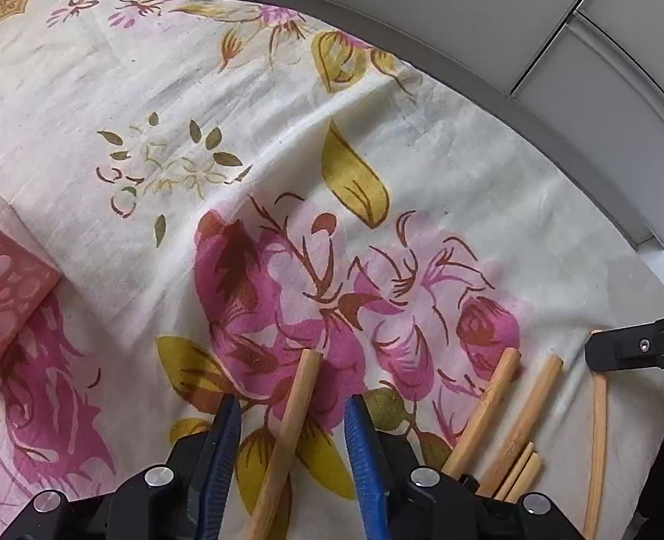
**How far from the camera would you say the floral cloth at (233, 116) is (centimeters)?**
Somewhere near 16.6 cm.

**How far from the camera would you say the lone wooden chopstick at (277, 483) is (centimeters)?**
Somewhere near 11.9 cm.

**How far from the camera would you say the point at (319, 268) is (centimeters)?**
Somewhere near 14.8 cm.

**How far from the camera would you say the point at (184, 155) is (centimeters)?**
Somewhere near 15.6 cm.

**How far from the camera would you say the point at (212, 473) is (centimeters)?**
Somewhere near 7.5 cm.

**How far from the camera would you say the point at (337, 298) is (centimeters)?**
Somewhere near 14.6 cm.

